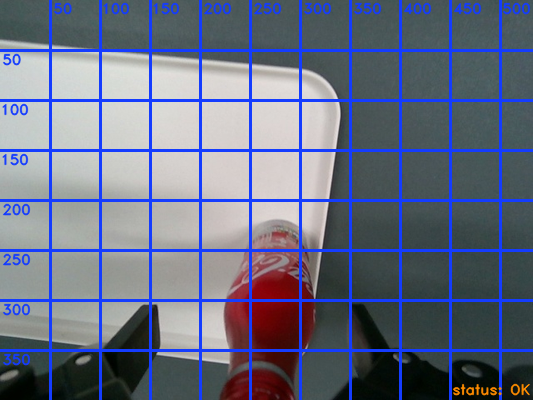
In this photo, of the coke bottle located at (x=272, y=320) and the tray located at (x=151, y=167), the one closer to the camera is the coke bottle.
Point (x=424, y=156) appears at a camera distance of two hundred seventy-three millimetres.
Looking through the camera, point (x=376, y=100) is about two hundred sixty-five millimetres away.
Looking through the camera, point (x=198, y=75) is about two hundred sixty-three millimetres away.
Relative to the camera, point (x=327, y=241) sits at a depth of two hundred ninety-two millimetres.
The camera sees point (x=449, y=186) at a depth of two hundred seventy-eight millimetres.
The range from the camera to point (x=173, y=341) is three hundred fourteen millimetres.
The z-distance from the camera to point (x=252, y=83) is two hundred sixty-three millimetres.
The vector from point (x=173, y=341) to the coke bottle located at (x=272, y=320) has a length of two hundred eight millimetres.
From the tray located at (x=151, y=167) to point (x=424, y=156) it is two hundred thirty-six millimetres.
